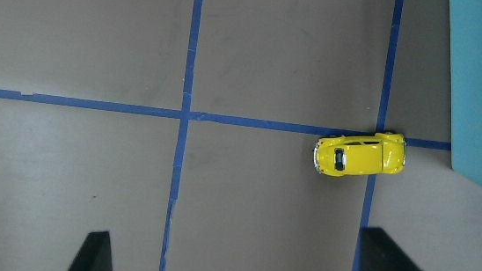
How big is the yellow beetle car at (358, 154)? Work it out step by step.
Real span ≈ 10.2 cm
Edge pixels: (314, 156), (404, 152)
Apparent span = √((404 - 314)² + (156 - 152)²) = 90 px
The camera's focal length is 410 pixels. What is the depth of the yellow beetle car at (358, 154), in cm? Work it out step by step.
Distance = focal length × real span / apparent span = 410 × 10.2 / 90 = 46.5 cm
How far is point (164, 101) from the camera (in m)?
0.480
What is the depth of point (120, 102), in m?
0.478
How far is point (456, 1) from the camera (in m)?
0.445
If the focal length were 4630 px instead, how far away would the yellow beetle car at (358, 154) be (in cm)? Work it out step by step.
Distance = focal length × real span / apparent span = 4630 × 10.2 / 90 = 524.7 cm
